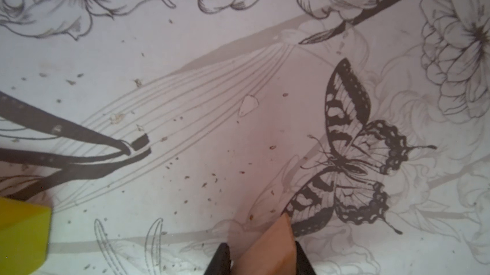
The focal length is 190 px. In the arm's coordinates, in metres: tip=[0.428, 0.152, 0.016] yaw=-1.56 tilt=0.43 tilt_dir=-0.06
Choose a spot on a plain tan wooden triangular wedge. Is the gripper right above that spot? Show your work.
Plain tan wooden triangular wedge: pixel (265, 273)
Where the gripper would land: (259, 254)
Error right in the picture ≈ 0.002 m
Error up in the picture ≈ 0.005 m (as if seen from straight overhead; perspective puts the point's pixel below the landing spot)
Picture right, in the arm's axes = (cos(yaw), sin(yaw)) = (cos(-1.56), sin(-1.56)) = (0.011, -1.000)
Picture up, in the arm's axes = (-sin(yaw), cos(yaw)) = (1.000, 0.011)
Move = error right · picture right + error up · picture up = 0.002 · (0.011, -1.000) + 0.005 · (1.000, 0.011) = (0.005, -0.002) m
Target = tip + move = (0.428, 0.152) + (0.005, -0.002) = (0.433, 0.150) m
Length of the move = √(0.005² + (-0.002)²) = 0.005 m
Lined up (within 0.02 m)? 0.005 < 0.02, so yes
